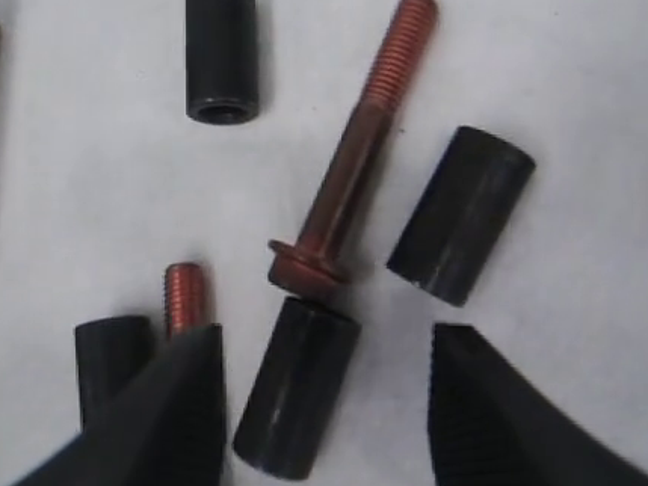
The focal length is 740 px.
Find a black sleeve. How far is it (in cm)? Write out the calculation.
Pixel: (295, 388)
Edges: (265, 473), (327, 306)
Size in the image = √((327 − 265)² + (473 − 306)²) = 178 px
Physical size ≈ 3.5 cm
Distance = focal length × physical size ÷ size in the image = 740 × 3.5 ÷ 178 = 14.6 cm
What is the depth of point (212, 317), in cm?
17.6
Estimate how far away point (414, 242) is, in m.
0.15
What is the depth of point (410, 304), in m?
0.16
